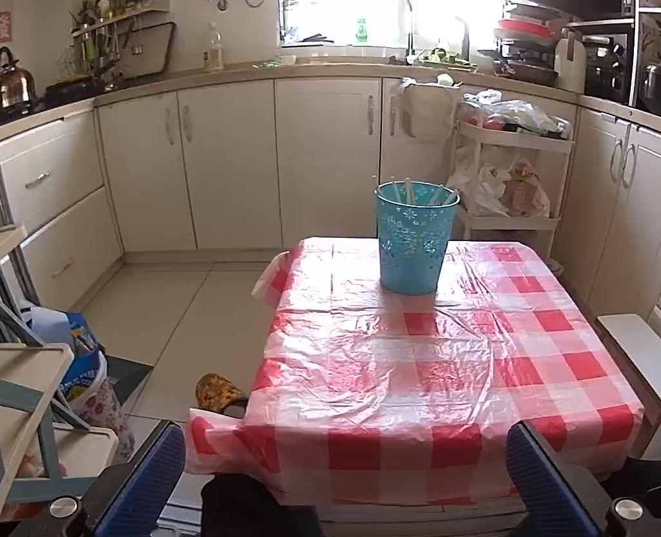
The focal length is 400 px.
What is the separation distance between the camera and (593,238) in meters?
1.168

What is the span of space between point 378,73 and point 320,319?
1.022 m

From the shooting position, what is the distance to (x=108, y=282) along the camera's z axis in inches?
60.40

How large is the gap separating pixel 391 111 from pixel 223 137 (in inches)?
24.03

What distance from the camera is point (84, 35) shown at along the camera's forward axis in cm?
146.1

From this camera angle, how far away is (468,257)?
75.9 centimetres

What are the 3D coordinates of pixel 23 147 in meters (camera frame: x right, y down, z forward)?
(-0.971, -0.418, 0.945)

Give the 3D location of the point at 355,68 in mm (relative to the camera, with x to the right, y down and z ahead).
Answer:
(81, -692, 1251)

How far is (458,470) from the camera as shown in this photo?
38.7 centimetres

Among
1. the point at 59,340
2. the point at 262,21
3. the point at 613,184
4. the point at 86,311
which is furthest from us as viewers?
the point at 262,21

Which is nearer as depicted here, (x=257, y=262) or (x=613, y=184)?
(x=613, y=184)

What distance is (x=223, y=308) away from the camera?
1.376m

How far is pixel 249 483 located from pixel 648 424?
84.0 cm

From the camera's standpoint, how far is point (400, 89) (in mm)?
1215

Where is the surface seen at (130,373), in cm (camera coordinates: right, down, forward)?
(-57.5, 28.4, 100.5)

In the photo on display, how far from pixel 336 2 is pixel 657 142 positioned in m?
1.521

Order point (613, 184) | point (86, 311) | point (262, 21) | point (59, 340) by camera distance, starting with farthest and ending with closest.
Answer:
point (262, 21)
point (86, 311)
point (613, 184)
point (59, 340)

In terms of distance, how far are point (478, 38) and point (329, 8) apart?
2.383ft

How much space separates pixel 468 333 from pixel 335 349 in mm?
198

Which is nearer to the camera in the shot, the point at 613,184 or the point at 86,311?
the point at 613,184

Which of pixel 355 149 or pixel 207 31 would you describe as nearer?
pixel 355 149

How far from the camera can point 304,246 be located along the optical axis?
0.798 m

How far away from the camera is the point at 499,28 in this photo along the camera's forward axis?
1.332 m
